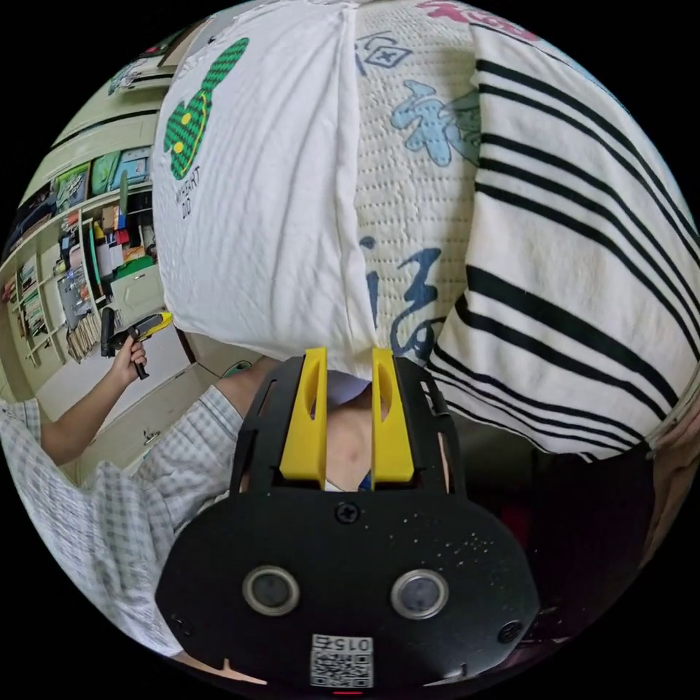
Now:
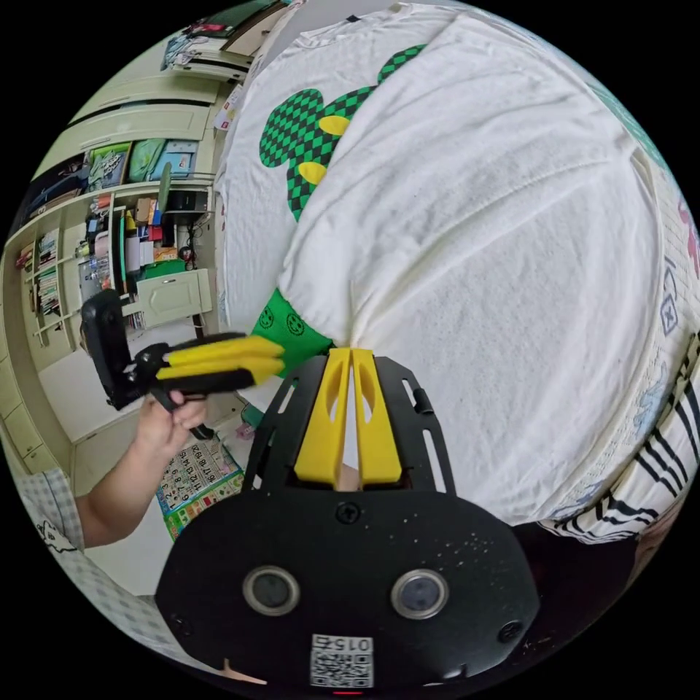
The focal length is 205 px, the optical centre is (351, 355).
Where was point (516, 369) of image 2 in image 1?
[239, 183]
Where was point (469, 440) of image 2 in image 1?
[239, 259]
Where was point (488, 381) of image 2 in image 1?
[231, 204]
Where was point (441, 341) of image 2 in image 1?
[211, 199]
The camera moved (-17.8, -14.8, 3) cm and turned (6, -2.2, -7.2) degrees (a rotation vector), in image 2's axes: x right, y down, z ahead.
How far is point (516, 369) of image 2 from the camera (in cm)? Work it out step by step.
In image 1: (239, 183)
Lens distortion: too large to triangulate
Estimated depth ≈ 10.8 cm
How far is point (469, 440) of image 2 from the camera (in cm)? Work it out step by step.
In image 1: (239, 259)
Lens distortion: too large to triangulate
Estimated depth ≈ 14.0 cm
